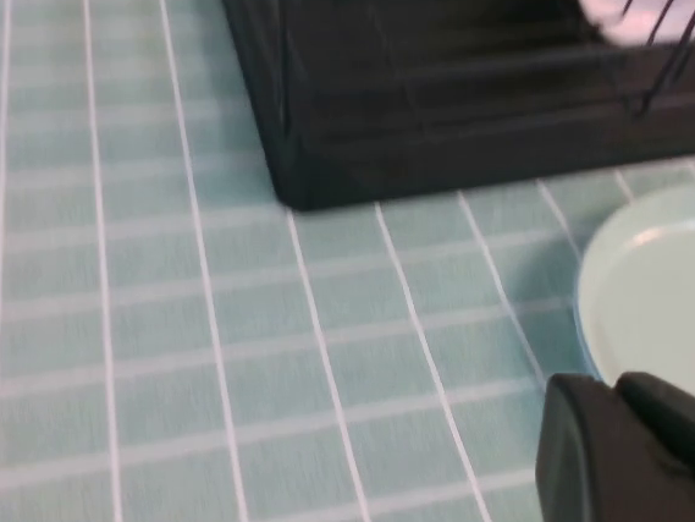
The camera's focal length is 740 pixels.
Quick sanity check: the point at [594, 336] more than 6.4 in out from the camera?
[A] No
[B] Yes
[B]
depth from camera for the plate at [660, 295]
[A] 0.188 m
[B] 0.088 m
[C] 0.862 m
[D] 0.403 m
[D]
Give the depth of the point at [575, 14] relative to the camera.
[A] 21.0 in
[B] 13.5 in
[A]
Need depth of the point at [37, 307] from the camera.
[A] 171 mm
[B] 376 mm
[B]
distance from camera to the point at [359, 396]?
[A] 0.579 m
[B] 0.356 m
[B]
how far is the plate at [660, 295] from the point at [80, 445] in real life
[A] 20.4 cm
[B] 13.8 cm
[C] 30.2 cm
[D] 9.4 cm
[C]
